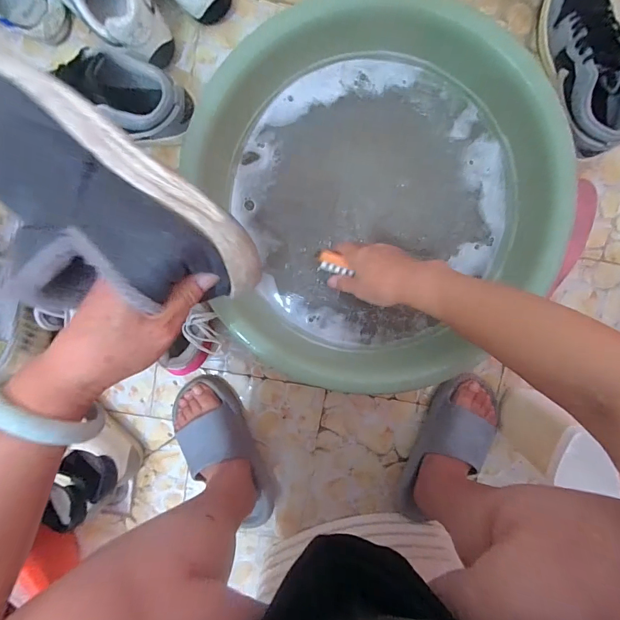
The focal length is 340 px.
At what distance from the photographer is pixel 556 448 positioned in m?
0.447

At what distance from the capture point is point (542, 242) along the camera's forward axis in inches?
15.82

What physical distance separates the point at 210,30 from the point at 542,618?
751 mm

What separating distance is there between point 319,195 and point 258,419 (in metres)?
0.393

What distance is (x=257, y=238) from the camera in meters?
0.481

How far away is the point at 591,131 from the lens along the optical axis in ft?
1.482

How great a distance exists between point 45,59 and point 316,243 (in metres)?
0.520

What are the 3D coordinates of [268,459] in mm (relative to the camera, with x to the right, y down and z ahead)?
(-70, 261, 616)

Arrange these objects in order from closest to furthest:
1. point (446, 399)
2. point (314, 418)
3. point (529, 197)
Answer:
point (529, 197), point (446, 399), point (314, 418)

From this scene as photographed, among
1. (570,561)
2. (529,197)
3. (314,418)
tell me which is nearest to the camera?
(570,561)

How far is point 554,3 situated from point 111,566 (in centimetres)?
79.2

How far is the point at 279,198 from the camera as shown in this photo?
1.540 ft

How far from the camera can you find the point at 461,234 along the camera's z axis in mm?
456

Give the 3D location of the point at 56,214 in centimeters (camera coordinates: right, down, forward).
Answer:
(-16.3, -6.2, 22.9)

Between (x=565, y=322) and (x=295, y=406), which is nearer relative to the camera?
(x=565, y=322)

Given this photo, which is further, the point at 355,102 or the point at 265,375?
the point at 265,375

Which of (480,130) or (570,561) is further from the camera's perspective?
(480,130)

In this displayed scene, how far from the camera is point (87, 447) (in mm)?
557

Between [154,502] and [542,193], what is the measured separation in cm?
78.9

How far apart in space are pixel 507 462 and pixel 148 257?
693 mm

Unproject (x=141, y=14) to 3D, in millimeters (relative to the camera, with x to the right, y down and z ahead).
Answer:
(-220, -390, 451)

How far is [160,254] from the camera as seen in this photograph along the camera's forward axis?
8.90 inches

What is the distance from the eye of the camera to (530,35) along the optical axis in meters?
0.492
